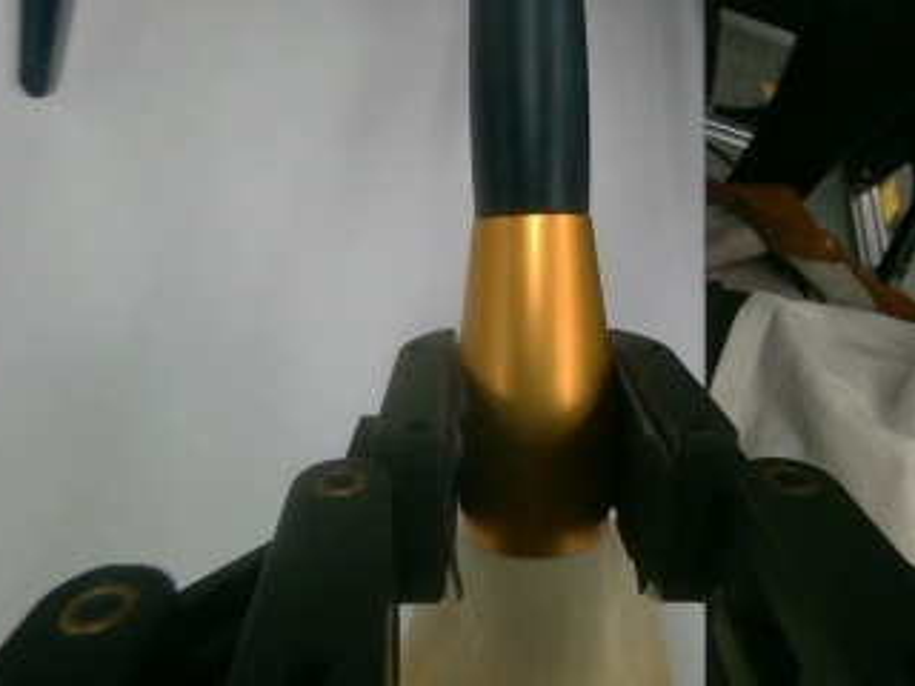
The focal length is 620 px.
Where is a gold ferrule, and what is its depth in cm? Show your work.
Position in the image: (533, 338)
Endpoints: (537, 215), (537, 555)
Size in the image = 555 − 215 = 340 px
True size ≈ 4.1 cm
Distance = focal length × true size / size in the image = 620 × 4.1 / 340 = 7.5 cm
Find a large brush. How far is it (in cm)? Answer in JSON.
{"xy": [553, 621], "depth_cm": 7.4}
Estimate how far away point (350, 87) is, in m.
0.255
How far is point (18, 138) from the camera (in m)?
0.208
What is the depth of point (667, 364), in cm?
8.1
